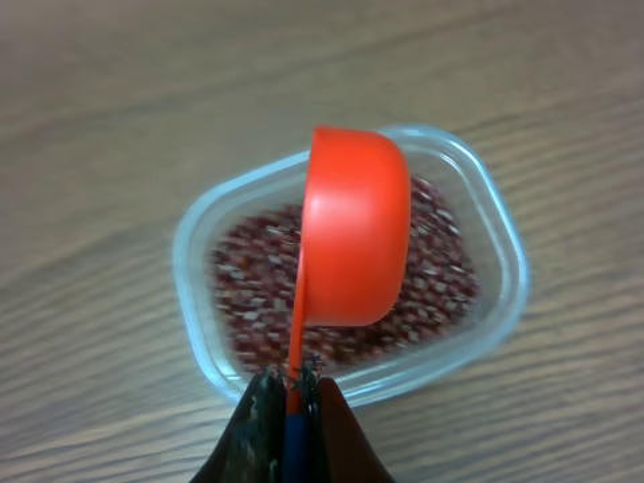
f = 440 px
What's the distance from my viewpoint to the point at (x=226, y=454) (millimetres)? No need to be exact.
The camera is 60 mm from the point at (x=226, y=454).
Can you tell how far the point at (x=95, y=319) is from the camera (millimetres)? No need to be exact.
It's about 273 mm away.
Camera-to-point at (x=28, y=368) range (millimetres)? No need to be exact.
267 mm from the camera.
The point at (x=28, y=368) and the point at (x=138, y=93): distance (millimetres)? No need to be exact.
Roughly 202 mm.
